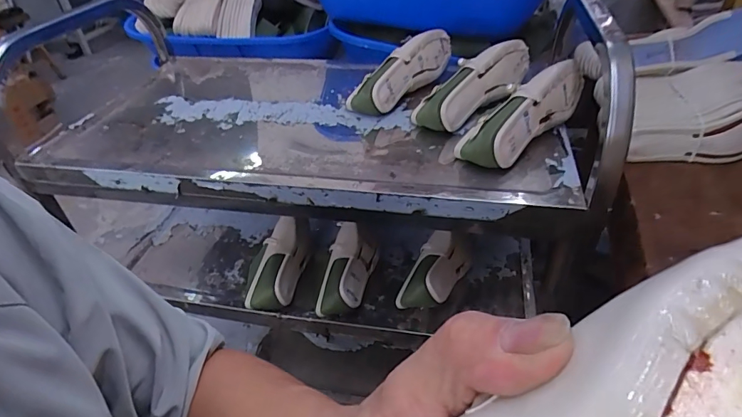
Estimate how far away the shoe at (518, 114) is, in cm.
60.6
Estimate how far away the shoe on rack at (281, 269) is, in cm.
80.8
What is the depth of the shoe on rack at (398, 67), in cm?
75.6
